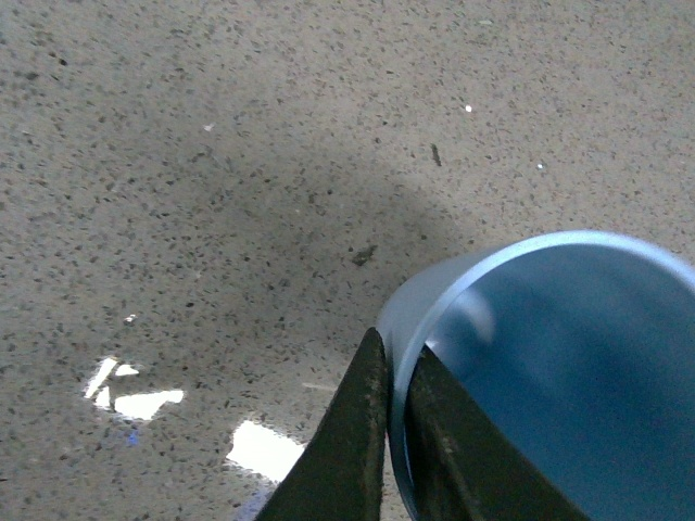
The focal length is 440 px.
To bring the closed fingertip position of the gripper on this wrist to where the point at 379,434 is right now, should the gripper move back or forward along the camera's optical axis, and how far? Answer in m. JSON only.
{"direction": "back", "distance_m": 0.034}

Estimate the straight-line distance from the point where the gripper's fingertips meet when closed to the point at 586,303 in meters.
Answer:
0.06

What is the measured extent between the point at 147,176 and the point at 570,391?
167 millimetres

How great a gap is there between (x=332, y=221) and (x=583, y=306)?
103 mm

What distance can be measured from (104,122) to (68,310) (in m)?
0.07

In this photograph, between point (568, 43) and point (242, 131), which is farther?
point (568, 43)

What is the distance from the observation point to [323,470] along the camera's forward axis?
0.199 feet

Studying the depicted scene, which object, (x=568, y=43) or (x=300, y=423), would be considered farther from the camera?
(x=568, y=43)

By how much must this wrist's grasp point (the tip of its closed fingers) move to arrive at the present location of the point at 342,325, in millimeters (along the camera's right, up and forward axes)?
(-12, -6, 83)

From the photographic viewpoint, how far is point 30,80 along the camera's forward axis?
158 millimetres

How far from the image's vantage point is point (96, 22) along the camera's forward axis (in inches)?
6.55

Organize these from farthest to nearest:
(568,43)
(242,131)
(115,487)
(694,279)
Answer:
1. (568,43)
2. (242,131)
3. (115,487)
4. (694,279)

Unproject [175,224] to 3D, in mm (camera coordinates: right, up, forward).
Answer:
(-67, 17, 168)

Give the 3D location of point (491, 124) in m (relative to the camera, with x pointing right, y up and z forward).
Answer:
(0.073, 0.072, 0.219)

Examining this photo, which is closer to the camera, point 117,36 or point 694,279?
point 694,279

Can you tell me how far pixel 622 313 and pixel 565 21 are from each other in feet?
0.68

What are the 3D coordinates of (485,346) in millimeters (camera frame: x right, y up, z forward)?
(56, -32, 173)

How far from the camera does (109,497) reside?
0.501 feet

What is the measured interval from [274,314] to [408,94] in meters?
0.12

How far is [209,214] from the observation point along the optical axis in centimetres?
17.2

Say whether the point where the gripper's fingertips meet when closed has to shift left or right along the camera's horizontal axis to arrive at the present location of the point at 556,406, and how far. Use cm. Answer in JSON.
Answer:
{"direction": "right", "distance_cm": 5.6}

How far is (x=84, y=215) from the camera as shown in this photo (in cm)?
15.9

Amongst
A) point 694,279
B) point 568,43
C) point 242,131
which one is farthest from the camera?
point 568,43

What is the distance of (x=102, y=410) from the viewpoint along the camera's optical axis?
0.15 meters

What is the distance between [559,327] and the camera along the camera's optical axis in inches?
5.45

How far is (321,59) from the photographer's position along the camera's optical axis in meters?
0.19

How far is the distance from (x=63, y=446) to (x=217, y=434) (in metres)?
0.05
